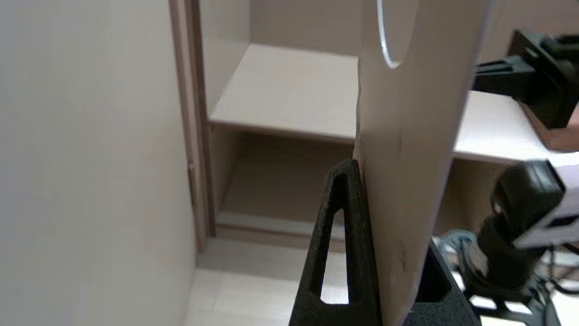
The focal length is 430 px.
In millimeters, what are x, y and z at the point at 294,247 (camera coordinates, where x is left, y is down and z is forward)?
(-15, 245, 1229)

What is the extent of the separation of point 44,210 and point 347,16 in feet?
3.55

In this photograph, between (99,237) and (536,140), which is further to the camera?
(536,140)

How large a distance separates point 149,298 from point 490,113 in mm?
940

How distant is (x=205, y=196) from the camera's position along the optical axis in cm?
105.9

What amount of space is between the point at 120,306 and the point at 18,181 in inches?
11.51

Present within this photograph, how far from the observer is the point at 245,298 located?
107.6cm

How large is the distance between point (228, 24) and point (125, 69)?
1.688 ft

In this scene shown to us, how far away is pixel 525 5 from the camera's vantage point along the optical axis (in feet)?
3.78

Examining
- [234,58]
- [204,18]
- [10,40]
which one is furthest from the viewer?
[234,58]

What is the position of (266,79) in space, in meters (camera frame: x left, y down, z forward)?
(0.061, -0.224, 1.167)

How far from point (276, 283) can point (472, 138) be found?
2.035ft

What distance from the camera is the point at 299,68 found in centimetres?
124.8

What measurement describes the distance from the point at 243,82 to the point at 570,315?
41.06 inches

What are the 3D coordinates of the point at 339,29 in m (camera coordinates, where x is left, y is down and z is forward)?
(-0.154, -0.408, 1.320)

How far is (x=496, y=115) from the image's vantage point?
1.11m

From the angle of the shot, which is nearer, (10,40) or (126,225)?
(10,40)

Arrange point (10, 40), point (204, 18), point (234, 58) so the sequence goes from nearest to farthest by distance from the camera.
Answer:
point (10, 40) < point (204, 18) < point (234, 58)

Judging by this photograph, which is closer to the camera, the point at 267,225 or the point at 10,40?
the point at 10,40

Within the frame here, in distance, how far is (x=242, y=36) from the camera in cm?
124.1

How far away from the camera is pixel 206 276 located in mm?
1105

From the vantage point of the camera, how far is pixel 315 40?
1355 millimetres

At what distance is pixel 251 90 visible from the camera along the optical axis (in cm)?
111.0
